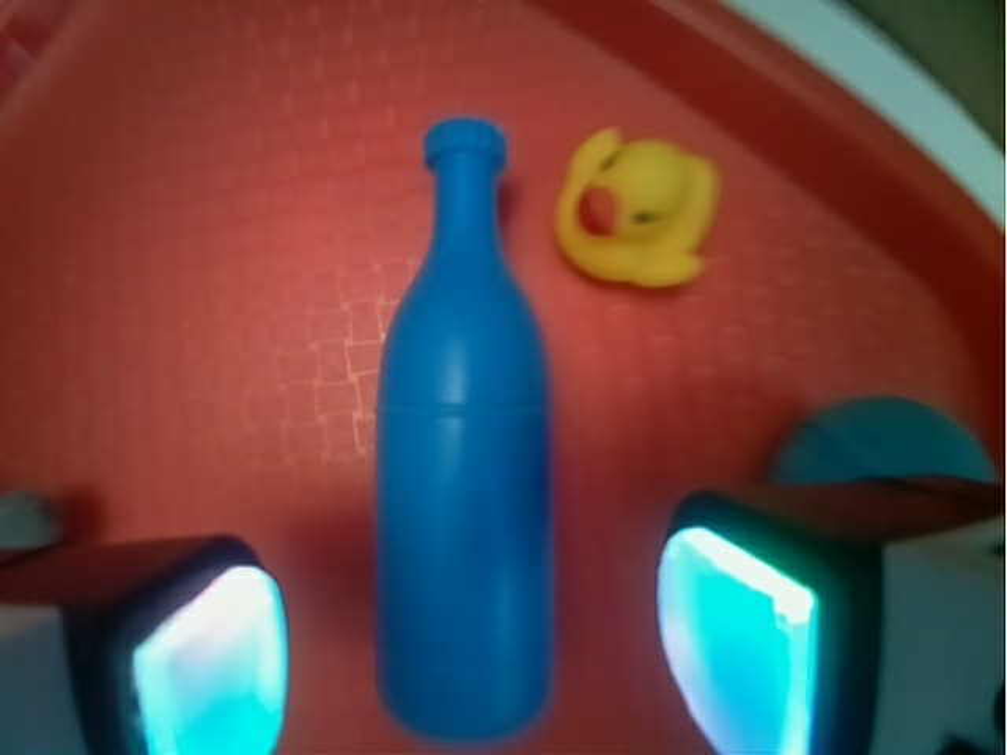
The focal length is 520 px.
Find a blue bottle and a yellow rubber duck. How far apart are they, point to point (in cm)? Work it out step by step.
Blue bottle: at (464, 474), depth ≈ 8.7 cm
Yellow rubber duck: at (638, 206), depth ≈ 9.1 cm
Gap in the image plane ≈ 5.5 cm
Depth gap = 9.1 − 8.7 = 0.4 cm
Distance = √(gap in the image plane² + depth gap²) = √(5.5² + 0.4²) = 5.5 cm
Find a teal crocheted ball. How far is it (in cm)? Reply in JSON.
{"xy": [881, 442], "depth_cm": 9.1}
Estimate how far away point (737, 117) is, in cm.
11.6
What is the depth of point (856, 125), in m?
0.106
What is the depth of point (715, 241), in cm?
11.7
